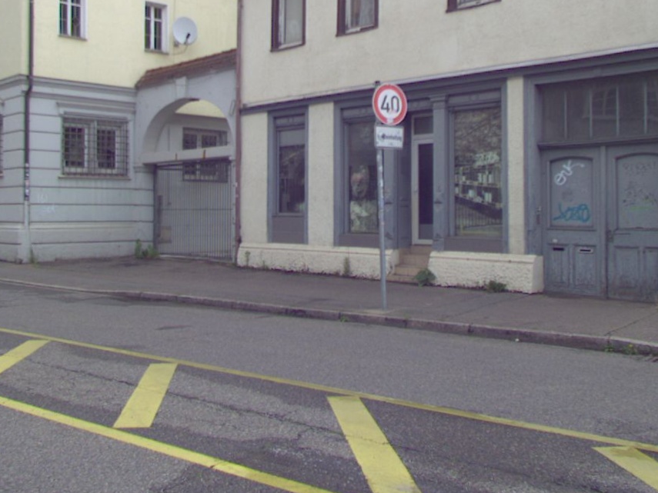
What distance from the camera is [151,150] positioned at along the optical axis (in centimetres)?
2069

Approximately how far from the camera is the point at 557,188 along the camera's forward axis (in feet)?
41.4

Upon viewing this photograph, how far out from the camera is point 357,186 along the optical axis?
50.7 ft

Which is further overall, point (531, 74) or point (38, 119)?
point (38, 119)

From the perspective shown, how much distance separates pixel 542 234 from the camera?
500 inches

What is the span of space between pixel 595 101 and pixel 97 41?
42.5 ft

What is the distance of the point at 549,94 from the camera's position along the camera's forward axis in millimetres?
13092

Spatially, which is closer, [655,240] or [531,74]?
[655,240]

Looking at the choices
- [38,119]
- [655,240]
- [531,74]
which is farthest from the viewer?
[38,119]

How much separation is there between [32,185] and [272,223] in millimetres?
6467

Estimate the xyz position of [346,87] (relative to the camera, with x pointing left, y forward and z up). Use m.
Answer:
(-0.34, 15.22, 3.10)

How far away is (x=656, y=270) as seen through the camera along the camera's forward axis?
1158 centimetres

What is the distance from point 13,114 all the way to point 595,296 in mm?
14161

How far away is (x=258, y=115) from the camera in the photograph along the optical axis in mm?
16991

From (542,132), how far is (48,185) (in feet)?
40.4

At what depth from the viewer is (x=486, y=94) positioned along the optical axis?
43.3 ft

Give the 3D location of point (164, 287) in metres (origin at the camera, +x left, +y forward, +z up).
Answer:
(3.06, 14.14, -0.74)

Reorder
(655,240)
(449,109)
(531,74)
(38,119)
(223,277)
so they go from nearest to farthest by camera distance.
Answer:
1. (655,240)
2. (531,74)
3. (449,109)
4. (223,277)
5. (38,119)

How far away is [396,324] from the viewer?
34.2 feet

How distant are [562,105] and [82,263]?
39.5 feet

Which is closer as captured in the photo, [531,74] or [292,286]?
[531,74]

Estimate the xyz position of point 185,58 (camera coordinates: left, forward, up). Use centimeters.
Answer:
(412, 2149, 524)

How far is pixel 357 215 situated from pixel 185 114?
823 centimetres
